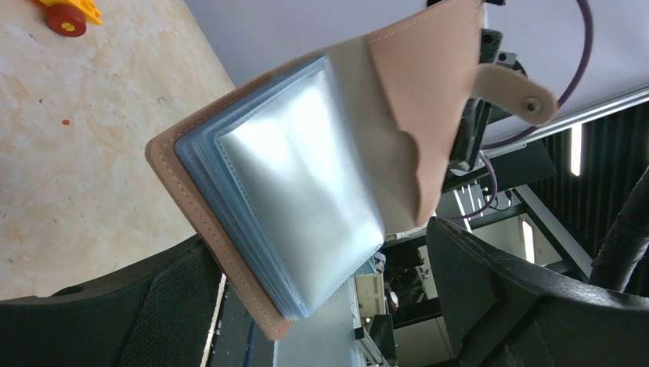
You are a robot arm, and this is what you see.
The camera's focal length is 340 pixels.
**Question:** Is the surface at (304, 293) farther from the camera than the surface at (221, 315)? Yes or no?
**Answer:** no

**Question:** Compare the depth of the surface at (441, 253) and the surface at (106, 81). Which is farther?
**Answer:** the surface at (106, 81)

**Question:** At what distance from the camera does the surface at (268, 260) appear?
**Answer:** approximately 11.3 centimetres

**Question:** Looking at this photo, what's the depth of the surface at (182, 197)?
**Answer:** approximately 9.9 centimetres

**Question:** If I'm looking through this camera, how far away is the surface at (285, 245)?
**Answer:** approximately 11.7 centimetres

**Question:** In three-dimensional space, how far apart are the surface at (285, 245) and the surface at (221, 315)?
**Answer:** approximately 31.8 centimetres

